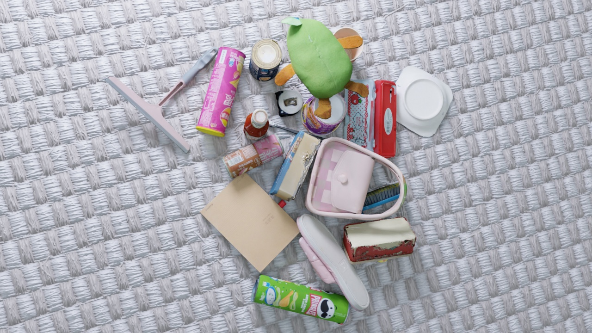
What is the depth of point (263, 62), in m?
0.999
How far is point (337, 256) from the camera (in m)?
1.010
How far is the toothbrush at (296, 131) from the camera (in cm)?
108.8
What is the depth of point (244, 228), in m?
1.041
